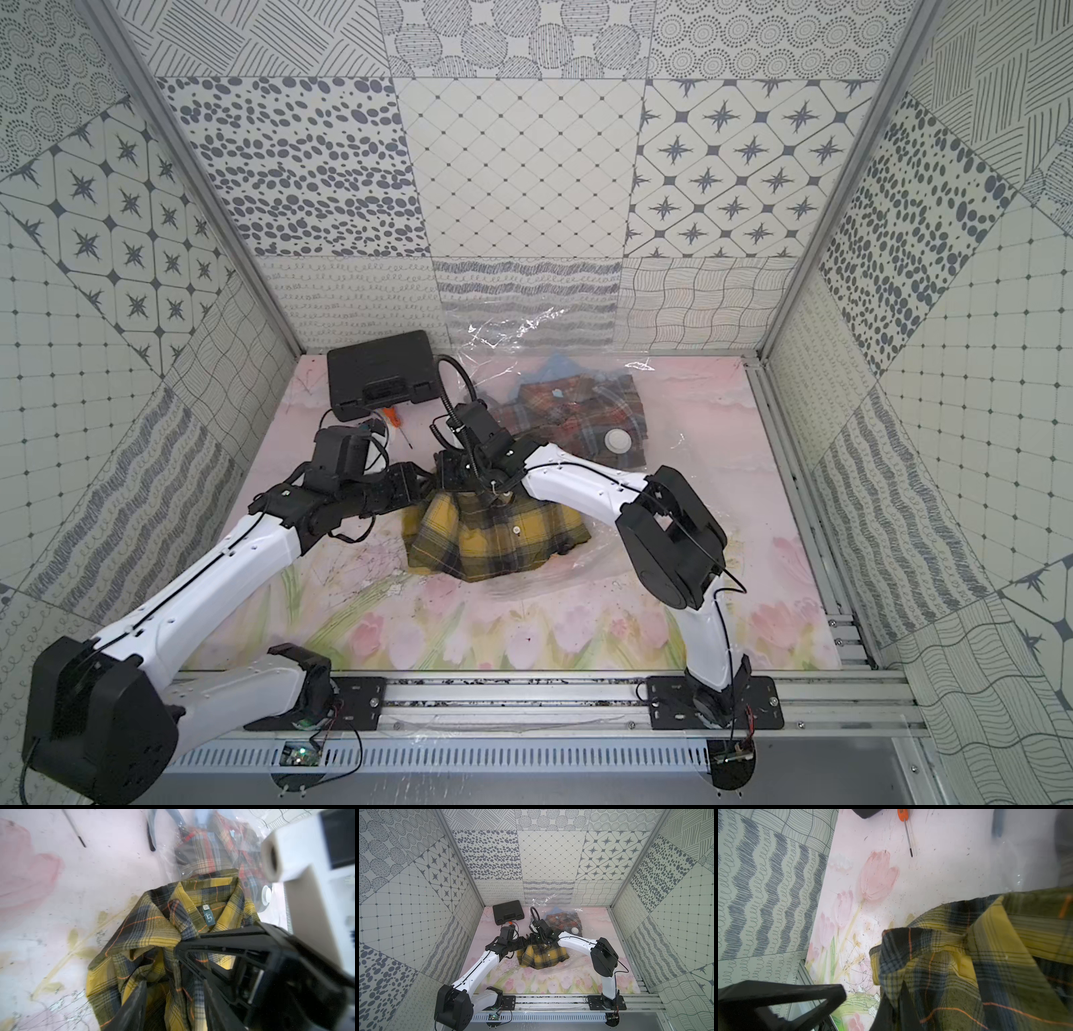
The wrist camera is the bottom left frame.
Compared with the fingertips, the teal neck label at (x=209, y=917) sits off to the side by 5.9 cm to the right.
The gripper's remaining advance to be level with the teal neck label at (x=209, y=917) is 12.9 cm.
